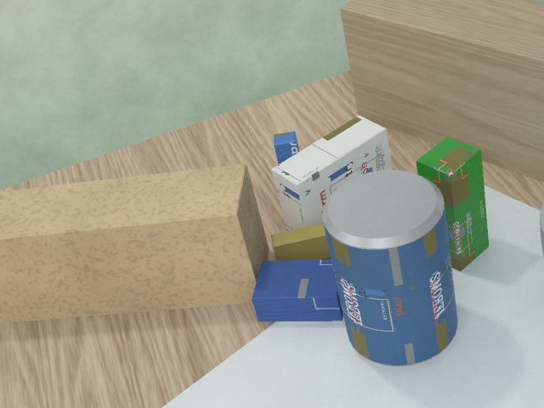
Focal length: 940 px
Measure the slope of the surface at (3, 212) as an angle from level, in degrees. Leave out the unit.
0
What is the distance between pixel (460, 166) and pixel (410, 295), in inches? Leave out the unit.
4.1
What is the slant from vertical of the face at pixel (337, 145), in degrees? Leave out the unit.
90
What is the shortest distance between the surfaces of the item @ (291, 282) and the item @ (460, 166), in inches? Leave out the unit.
2.4
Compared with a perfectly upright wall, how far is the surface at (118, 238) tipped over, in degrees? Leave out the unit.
0
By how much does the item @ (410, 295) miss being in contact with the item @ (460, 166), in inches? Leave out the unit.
1.1
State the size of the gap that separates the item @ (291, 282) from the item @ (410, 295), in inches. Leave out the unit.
0.2
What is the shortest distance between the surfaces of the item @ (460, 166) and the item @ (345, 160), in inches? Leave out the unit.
3.0
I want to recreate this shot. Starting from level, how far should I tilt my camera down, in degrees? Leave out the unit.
37
